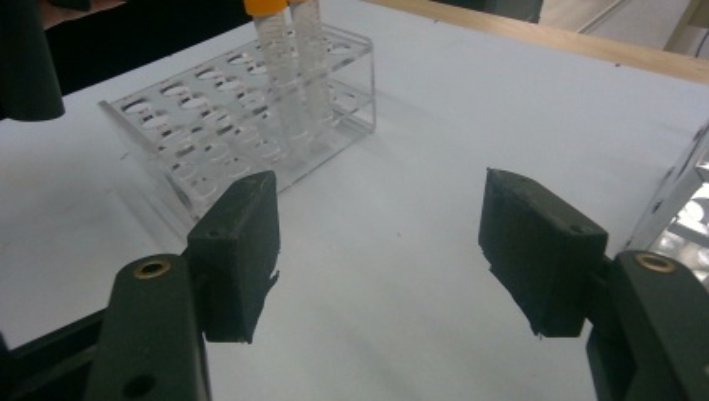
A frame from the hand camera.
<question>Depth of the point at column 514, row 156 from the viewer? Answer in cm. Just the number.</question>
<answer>25.9</answer>
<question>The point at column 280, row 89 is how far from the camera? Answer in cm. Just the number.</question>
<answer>21.6</answer>
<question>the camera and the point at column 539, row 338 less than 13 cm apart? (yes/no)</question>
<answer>no</answer>
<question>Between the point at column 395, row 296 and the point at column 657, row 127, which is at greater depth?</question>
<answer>point at column 657, row 127</answer>
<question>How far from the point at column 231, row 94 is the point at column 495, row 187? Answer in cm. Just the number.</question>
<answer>17.3</answer>
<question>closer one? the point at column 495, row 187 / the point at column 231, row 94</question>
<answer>point at column 495, row 187</answer>
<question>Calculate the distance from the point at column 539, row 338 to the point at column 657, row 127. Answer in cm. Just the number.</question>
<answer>20.7</answer>
